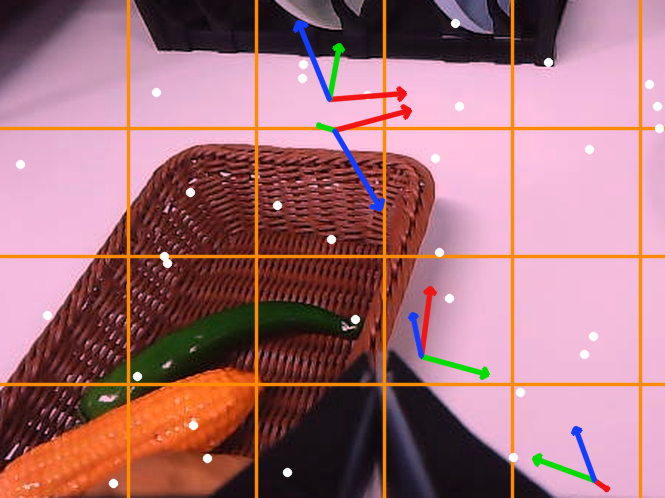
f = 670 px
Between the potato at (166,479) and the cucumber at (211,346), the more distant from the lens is the cucumber.
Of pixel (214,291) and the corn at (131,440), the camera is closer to the corn at (131,440).
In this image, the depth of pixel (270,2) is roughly 685 millimetres.
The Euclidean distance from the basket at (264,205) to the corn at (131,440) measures 187 millimetres.
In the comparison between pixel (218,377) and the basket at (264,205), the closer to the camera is pixel (218,377).
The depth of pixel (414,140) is 528 millimetres.
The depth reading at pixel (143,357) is 378 millimetres.
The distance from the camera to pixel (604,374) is 359 millimetres.
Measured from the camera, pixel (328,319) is 395 millimetres away.
